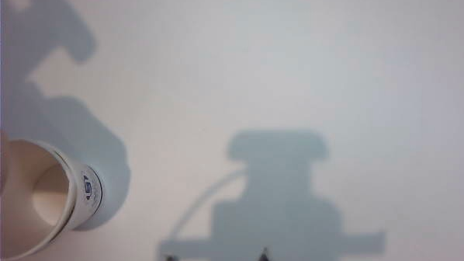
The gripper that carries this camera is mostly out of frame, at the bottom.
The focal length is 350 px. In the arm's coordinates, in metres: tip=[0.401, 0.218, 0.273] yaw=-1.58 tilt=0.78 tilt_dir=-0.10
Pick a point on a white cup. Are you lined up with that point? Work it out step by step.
White cup: pixel (50, 192)
Going straight down, the gripper lands at: (222, 216)
Error right in the image ≈ -0.145 m
Error up in the image ≈ 0.019 m
Image right, in the arm's axes = (cos(yaw), sin(yaw)) = (cos(-1.58), sin(-1.58)) = (-0.009, -1.000)
Image up, in the arm's axes = (-sin(yaw), cos(yaw)) = (1.000, -0.009)
Move = error right × image right + error up × image up = -0.145 × (-0.009, -1.000) + 0.019 × (1.000, -0.009) = (0.020, 0.145) m
Goal = tip + move = (0.401, 0.218) + (0.020, 0.145) = (0.421, 0.363) m
Length of the move = √(0.020² + 0.145²) = 0.146 m
Lined up (within 0.02 m)? 0.146 ≥ 0.02, so no
